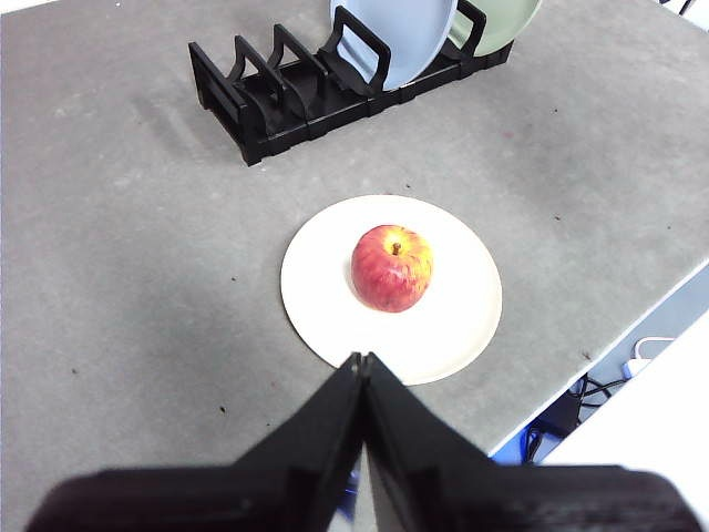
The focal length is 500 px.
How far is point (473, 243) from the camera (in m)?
0.51
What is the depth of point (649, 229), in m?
0.55
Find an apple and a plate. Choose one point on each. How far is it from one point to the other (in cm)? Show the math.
Apple: at (393, 269), depth ~ 43.2 cm
Plate: at (454, 334), depth ~ 45.4 cm
Offset across the image ~ 8.1 cm
Depth offset = 45.4 - 43.2 = 2.2 cm
Total distance = sqrt(offset across the image**2 + depth offset**2) = sqrt(8.1**2 + 2.2**2) = 8.4 cm
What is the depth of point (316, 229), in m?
0.50
